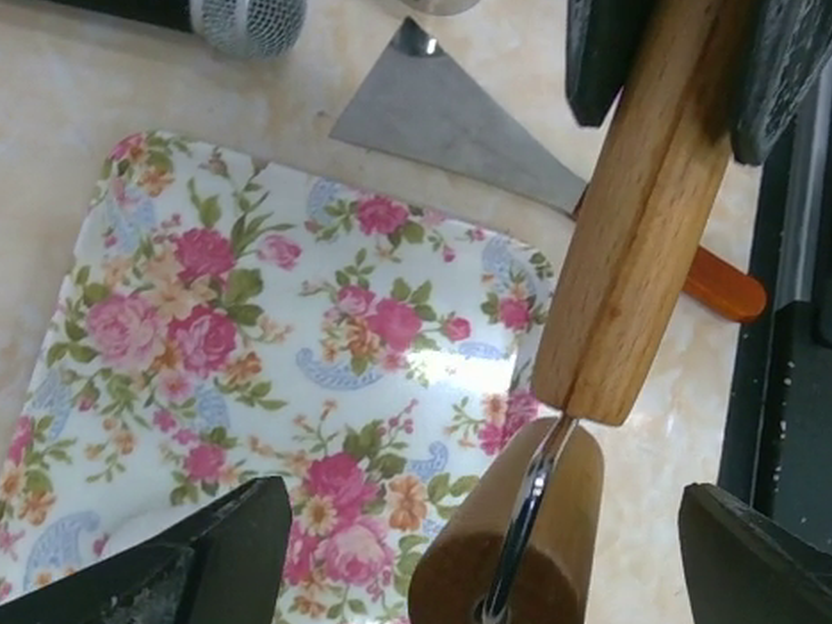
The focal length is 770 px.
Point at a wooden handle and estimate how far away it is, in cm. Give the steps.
Location: (667, 150)
Edges: (596, 171), (708, 212)
Size in the image = sqrt((708 - 596)^2 + (212 - 171)^2) = 119 px
Actual size: about 2.3 cm
Depth = focal length * actual size / size in the image = 770 * 2.3 / 119 = 14.9 cm
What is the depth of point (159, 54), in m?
0.362
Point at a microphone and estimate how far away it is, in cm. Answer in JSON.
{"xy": [241, 11], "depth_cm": 33.2}
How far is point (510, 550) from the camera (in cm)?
12.0
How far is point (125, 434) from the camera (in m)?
0.326
